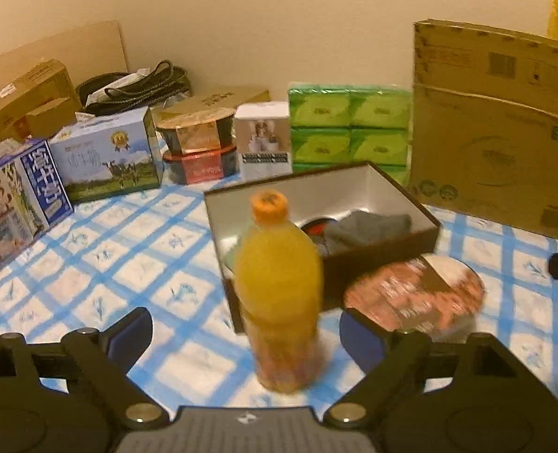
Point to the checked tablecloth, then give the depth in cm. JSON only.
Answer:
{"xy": [115, 269], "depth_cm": 63.2}

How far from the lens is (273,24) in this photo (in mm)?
1214

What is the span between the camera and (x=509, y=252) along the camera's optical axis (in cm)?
59.1

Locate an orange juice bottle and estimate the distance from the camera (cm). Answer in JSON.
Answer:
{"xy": [279, 287], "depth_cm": 31.2}

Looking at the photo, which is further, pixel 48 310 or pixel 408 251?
pixel 48 310

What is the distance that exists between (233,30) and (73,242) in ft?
3.592

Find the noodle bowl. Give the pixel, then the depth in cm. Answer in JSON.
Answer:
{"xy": [414, 294], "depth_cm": 43.0}

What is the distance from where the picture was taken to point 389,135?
2.327 feet

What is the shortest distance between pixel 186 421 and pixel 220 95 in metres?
1.477

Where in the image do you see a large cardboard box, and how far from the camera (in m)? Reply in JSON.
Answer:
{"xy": [503, 129], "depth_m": 0.558}

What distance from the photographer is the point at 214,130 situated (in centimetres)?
83.1

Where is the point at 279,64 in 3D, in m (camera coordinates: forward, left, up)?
(1.310, -0.012, 0.659)

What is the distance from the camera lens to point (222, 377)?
0.437 meters

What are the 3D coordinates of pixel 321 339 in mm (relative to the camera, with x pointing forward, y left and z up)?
(485, -63, -164)

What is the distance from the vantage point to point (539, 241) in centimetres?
60.3

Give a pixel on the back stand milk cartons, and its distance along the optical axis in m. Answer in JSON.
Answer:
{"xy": [17, 203], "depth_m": 0.670}

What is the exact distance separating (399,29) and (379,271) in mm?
956

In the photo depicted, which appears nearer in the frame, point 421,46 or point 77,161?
point 421,46

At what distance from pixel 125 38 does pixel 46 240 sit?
1.400 meters

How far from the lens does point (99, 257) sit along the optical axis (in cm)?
66.5

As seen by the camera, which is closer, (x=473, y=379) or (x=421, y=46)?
(x=473, y=379)

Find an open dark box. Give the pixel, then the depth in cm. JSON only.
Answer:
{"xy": [384, 254], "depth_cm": 48.2}

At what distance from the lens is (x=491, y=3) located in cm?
78.1
